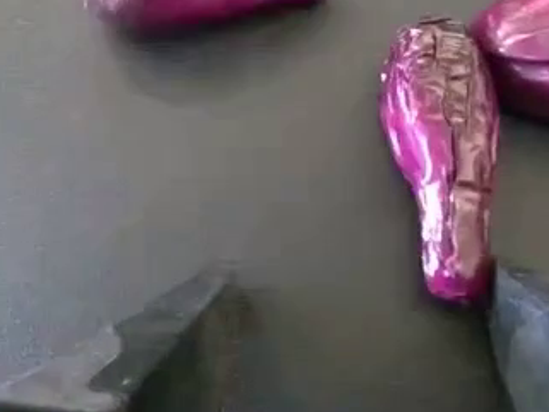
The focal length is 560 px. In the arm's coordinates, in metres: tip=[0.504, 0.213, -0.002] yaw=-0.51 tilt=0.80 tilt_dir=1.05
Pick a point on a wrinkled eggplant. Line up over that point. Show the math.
Wrinkled eggplant: pixel (442, 146)
Spot straight below the gripper: (363, 283)
Offset right in the picture ≈ 0.015 m
Offset up in the picture ≈ 0.024 m
Picture right, in the arm's axes = (cos(yaw), sin(yaw)) = (cos(-0.51), sin(-0.51)) = (0.873, -0.488)
Picture up, in the arm's axes = (-sin(yaw), cos(yaw)) = (0.488, 0.873)
Move = offset right · picture right + offset up · picture up = 0.015 · (0.873, -0.488) + 0.024 · (0.488, 0.873) = (0.025, 0.014) m
Target = tip + move = (0.504, 0.213) + (0.025, 0.014) = (0.529, 0.227) m
Distance to move = √(0.025² + 0.014²) = 0.029 m
Lined up to begin with (within 0.02 m)? 0.029 ≥ 0.02, so no
